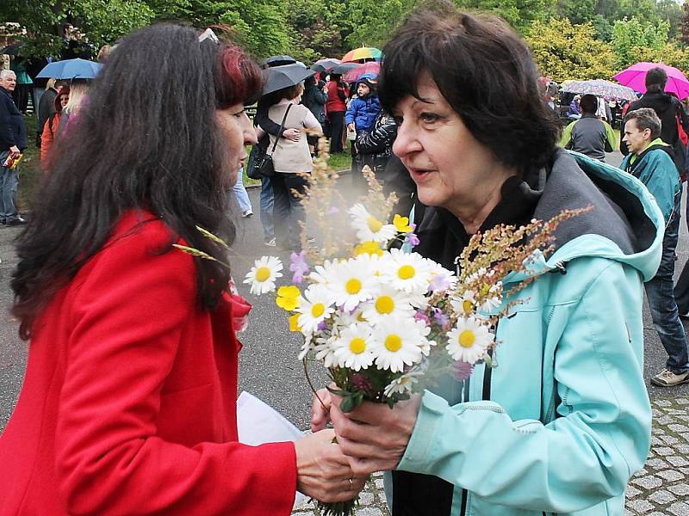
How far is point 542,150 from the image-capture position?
5.79 ft

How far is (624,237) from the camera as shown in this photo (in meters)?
1.50

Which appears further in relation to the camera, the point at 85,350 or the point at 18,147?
the point at 18,147

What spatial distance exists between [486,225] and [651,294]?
389 centimetres

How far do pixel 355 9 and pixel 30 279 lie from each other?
38435 mm

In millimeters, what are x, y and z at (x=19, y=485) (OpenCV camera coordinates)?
(-650, 455, 1372)

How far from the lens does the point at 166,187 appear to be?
1396mm

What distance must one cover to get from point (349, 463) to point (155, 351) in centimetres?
45

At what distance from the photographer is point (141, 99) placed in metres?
1.46

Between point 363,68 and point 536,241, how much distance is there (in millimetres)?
13740

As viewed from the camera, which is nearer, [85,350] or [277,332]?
[85,350]

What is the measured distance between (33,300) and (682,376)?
4.67 meters

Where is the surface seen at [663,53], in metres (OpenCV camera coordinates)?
(16.19, -10.38, 34.84)

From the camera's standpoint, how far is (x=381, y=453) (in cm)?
132

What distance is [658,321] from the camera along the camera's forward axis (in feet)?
16.5

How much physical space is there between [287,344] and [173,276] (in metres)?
4.23

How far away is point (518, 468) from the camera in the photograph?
1.29m

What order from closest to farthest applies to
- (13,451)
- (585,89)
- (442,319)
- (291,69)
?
(442,319), (13,451), (291,69), (585,89)

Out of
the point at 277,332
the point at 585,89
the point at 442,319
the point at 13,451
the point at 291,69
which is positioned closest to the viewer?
the point at 442,319

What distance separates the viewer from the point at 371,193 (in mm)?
1317

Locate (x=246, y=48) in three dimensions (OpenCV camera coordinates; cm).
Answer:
(-26, -55, 180)

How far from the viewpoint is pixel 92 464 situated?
4.05ft
